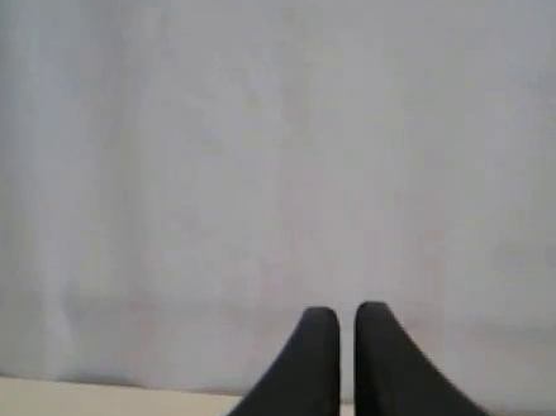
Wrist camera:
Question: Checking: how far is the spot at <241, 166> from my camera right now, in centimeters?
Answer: 71.6 cm

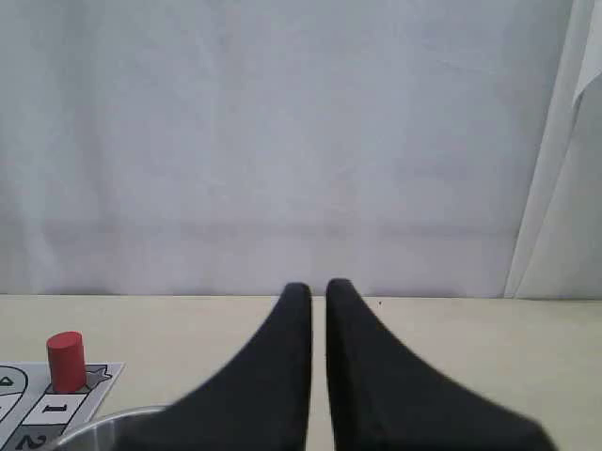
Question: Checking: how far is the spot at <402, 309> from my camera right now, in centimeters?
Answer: 69.8 cm

